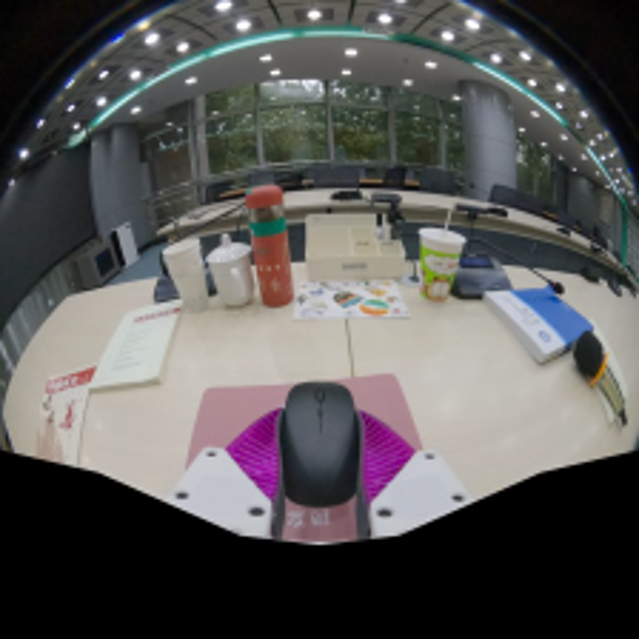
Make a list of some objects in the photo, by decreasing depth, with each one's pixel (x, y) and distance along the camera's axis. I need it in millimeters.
- beige storage box: [338, 246], 555 mm
- sticker sheet: [355, 298], 490 mm
- white paper cup: [186, 266], 426 mm
- white lidded mug: [229, 266], 423 mm
- white paper cup: [440, 249], 387 mm
- red thermos bottle: [266, 209], 380 mm
- white notepad: [135, 355], 357 mm
- pink mouse pad: [223, 417], 275 mm

